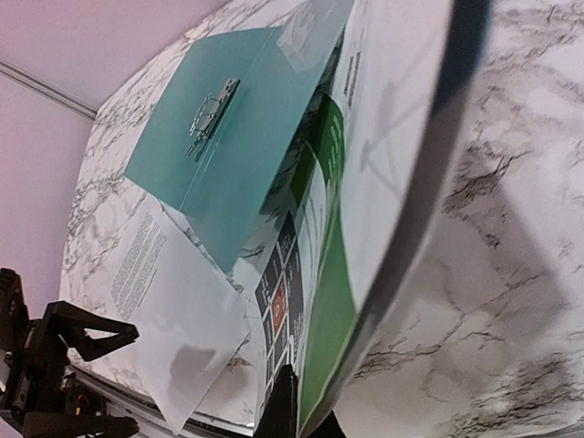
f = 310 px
- the surface at (143,255) depth estimate: 41.8 centimeters.
- the surface at (201,77) camera depth: 47.5 centimeters.
- camera range gap the surface at (71,186) over the surface at (245,334): 43.7 centimeters.
- the surface at (553,305) camera range: 16.0 centimeters.
- the surface at (169,413) camera distance: 31.3 centimeters.
